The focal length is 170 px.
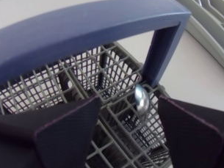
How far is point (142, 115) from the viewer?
0.13m

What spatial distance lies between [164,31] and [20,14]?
15.91 inches

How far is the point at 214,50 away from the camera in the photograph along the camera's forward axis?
1.115 feet

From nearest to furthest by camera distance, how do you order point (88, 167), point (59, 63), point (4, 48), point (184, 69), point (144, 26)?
point (4, 48)
point (144, 26)
point (88, 167)
point (59, 63)
point (184, 69)

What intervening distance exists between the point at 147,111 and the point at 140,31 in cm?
8.1

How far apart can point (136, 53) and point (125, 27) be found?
0.926 feet

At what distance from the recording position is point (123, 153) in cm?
12.0

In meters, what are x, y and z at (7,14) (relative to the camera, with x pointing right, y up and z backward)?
(-0.285, 0.169, -0.354)

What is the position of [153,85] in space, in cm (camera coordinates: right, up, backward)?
(3.9, -0.2, -15.2)

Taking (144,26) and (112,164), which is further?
(112,164)

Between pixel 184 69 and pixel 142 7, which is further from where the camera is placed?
pixel 184 69

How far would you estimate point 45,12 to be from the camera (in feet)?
1.23

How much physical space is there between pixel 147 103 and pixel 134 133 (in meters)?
0.03

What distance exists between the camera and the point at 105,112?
13.8cm

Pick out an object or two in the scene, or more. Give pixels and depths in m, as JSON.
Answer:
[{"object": "utensil", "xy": [141, 97], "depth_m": 0.129}, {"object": "blue handle", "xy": [48, 25], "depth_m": 0.048}]

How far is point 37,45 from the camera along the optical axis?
0.04 metres

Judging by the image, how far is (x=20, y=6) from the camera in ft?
1.24

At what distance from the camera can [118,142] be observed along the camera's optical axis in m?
0.13
